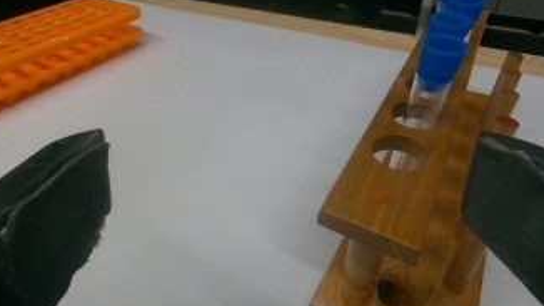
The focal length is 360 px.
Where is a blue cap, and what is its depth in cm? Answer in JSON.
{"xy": [444, 51], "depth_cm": 15.6}
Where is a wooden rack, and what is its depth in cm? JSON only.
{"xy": [402, 278], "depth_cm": 17.9}
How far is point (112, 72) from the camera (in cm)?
41.8
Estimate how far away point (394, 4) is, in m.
1.996
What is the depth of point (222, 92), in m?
0.364
